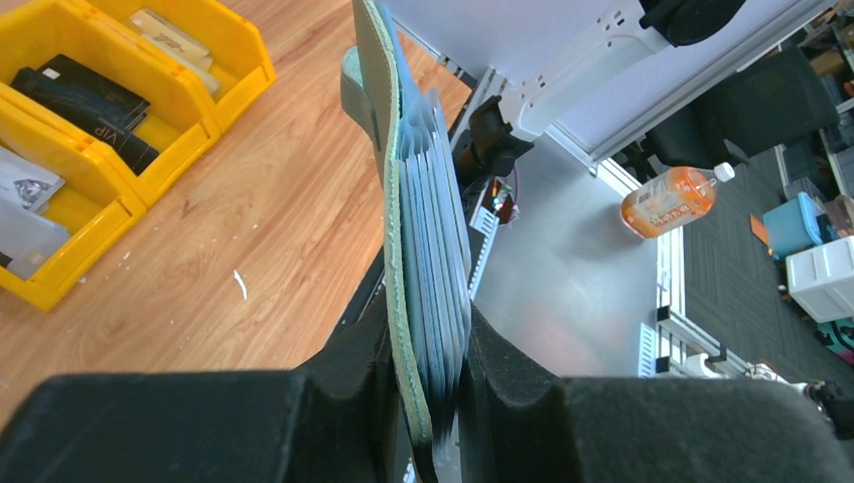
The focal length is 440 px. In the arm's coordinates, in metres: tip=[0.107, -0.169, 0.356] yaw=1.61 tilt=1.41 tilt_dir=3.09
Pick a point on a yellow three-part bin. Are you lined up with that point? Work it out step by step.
Yellow three-part bin: pixel (102, 201)
Spot straight below the gripper: (258, 418)
Error right in the image ≈ -0.182 m
Error up in the image ≈ 0.174 m
Image right, in the arm's axes = (cos(yaw), sin(yaw)) = (cos(1.61), sin(1.61)) = (-0.039, 0.999)
Image up, in the arm's axes = (-sin(yaw), cos(yaw)) = (-0.999, -0.039)
Move = error right · image right + error up · image up = -0.182 · (-0.039, 0.999) + 0.174 · (-0.999, -0.039) = (-0.167, -0.189) m
Goal = tip + move = (0.107, -0.169) + (-0.167, -0.189) = (-0.060, -0.358) m
Distance to move = √((-0.167)² + (-0.189)²) = 0.252 m
Lined up (within 0.02 m)? 0.252 ≥ 0.02, so no
